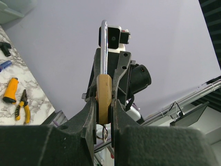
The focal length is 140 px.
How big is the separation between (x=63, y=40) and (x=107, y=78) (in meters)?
0.677

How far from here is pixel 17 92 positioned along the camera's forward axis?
53.5cm

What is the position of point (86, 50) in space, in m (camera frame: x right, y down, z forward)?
(-0.133, -0.184, 0.726)

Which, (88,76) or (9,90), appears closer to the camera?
(9,90)

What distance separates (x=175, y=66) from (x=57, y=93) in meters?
0.687

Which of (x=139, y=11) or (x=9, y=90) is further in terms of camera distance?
(x=139, y=11)

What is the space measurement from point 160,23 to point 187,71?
309mm

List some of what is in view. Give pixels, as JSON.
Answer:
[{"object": "key ring", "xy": [104, 132]}]

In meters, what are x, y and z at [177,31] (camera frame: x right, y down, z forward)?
(0.354, -0.286, 0.719)

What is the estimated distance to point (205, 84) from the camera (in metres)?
0.782

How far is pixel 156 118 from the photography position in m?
0.782

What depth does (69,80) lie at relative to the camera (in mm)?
753

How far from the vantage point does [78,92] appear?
2.526ft

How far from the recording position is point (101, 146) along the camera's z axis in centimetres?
79.9

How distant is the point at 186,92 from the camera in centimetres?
79.3

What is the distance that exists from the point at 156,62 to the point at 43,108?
63.1 centimetres

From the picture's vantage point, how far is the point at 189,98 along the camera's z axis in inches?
30.42

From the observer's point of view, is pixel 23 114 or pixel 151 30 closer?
pixel 23 114
